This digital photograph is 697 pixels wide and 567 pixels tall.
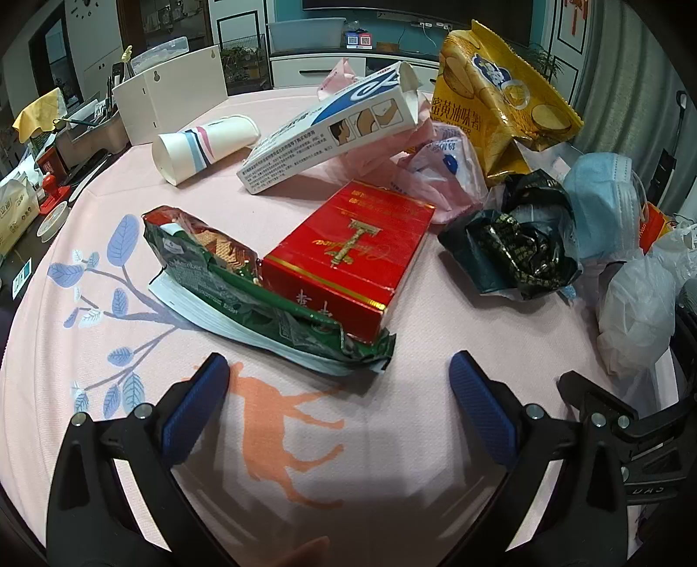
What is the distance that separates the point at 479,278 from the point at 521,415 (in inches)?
2.83

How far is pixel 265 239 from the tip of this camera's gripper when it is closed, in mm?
81

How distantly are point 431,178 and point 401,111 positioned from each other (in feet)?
0.163

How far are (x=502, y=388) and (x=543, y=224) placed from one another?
7.9 cm

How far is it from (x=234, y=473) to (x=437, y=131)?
20.2 centimetres

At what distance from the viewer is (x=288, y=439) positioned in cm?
9.5

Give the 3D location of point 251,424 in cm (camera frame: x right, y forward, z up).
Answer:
(-3.7, 9.8, -6.1)

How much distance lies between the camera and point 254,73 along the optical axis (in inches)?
54.04

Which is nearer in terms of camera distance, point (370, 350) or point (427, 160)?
point (370, 350)

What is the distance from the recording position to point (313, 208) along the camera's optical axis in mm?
177

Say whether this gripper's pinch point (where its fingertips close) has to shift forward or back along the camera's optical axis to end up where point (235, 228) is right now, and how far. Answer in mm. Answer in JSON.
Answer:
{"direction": "forward", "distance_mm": 37}

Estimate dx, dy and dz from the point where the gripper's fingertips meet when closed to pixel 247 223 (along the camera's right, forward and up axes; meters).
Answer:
(-0.061, 0.039, 0.074)

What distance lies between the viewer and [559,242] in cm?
9.4

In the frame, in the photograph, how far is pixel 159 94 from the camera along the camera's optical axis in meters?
0.244

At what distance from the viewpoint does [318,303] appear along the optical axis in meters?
0.106

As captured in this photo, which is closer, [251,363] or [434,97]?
[251,363]

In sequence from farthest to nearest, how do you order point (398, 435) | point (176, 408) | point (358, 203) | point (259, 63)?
point (259, 63) → point (358, 203) → point (398, 435) → point (176, 408)

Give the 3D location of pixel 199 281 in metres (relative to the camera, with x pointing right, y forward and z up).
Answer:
(-0.068, 0.119, 0.000)

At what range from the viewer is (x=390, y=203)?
0.143 meters

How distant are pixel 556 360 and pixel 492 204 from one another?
0.096 meters

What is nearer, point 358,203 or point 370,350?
point 370,350

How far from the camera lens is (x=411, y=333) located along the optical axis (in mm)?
123

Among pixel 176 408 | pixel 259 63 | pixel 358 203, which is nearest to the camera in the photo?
pixel 176 408

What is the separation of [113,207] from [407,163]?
0.283m

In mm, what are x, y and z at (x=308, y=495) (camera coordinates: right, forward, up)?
(-12, 80, -85)

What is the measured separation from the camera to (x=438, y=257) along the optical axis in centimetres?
15.0

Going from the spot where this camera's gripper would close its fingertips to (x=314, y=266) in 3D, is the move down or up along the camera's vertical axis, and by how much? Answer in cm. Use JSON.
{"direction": "up", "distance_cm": 4.1}
